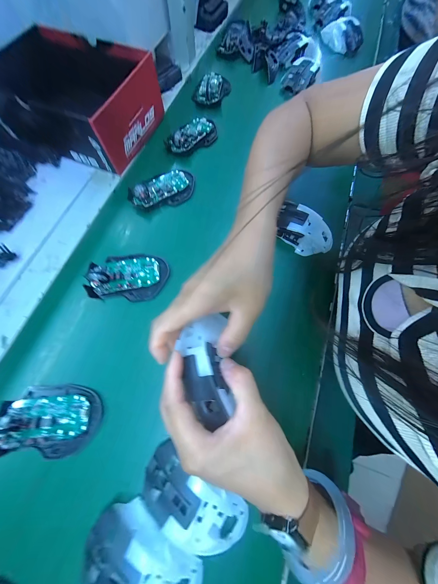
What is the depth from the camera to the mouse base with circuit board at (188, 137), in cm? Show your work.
Edge pixels: (165, 148), (216, 126)
Real size parallel to the image plane ≈ 10.6 cm
Size in pixels = √((216 - 165)² + (148 - 126)²) = 56 px
Focal length ≈ 190 px
Distance = focal length × real size / size in pixels = 190 × 10.6 / 56 = 36.0 cm
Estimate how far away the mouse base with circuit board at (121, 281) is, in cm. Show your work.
Edge pixels: (84, 277), (168, 277)
Real size parallel to the image plane ≈ 12.4 cm
Size in pixels = 168 - 84 = 84 px
Distance = focal length × real size / size in pixels = 190 × 12.4 / 84 = 28.0 cm
